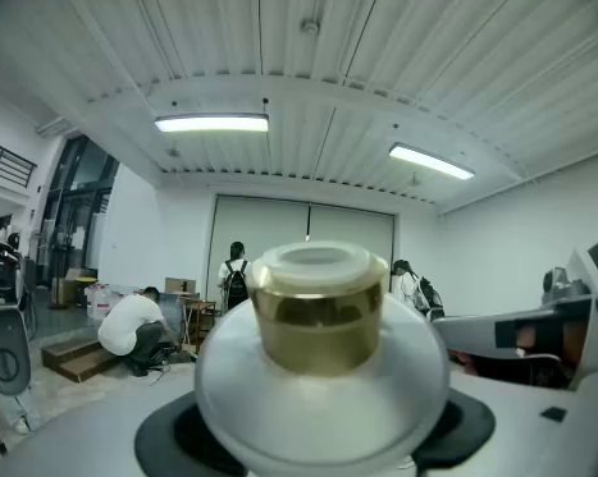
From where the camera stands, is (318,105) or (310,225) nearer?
(318,105)

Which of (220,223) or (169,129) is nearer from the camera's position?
(169,129)

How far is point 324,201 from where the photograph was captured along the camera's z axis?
3.45 metres

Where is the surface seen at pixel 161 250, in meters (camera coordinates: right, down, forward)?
(-2.328, 0.123, 2.960)

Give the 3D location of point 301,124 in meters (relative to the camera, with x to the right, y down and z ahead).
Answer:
(0.013, -1.317, 2.128)

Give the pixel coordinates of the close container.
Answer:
(320, 388)

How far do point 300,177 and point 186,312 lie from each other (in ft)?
8.95

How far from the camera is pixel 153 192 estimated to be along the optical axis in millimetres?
3124

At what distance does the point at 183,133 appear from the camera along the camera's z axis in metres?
2.23

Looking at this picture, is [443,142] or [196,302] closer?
[443,142]

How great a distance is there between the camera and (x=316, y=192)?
3.38 metres

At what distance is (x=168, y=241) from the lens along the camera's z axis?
3.00m

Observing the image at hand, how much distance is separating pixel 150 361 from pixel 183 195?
2.64m

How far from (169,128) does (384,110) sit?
2.07 metres

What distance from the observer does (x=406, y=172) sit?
2696mm

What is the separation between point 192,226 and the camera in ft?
10.17

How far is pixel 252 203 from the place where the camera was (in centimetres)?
347.4

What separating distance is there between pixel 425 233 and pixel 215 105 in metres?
4.02
